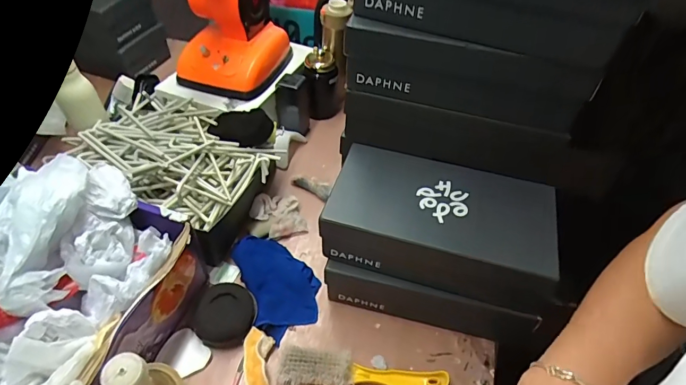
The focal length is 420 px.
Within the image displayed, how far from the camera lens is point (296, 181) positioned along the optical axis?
31.84 inches

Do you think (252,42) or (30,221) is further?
(252,42)

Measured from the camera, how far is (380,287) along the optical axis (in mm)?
602

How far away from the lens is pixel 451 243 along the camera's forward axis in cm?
51.3

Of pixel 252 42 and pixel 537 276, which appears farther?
pixel 252 42

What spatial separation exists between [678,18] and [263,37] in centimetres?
75.6

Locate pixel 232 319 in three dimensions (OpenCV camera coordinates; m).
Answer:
(-0.160, 0.184, 0.609)

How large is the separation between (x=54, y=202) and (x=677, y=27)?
101.6 centimetres

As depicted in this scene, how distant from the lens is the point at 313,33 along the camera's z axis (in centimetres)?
99.4

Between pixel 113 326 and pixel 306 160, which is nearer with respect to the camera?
pixel 113 326

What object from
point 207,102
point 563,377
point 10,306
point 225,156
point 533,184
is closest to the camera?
point 563,377

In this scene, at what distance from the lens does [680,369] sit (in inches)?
9.83

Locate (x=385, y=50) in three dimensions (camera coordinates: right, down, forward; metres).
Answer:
(0.052, -0.174, 0.514)

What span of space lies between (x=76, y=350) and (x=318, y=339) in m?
0.304

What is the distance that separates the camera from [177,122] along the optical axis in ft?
2.470

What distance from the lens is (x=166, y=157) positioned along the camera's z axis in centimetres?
68.7

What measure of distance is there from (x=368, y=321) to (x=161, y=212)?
1.116 feet

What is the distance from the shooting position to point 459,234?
528 millimetres

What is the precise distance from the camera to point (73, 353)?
461mm

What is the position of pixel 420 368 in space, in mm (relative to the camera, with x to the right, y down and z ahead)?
(112, 255, 606)

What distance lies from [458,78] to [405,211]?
0.591 feet

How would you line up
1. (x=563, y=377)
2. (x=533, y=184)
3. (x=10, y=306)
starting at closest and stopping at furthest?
(x=563, y=377)
(x=10, y=306)
(x=533, y=184)

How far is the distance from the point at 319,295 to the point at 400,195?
213 mm
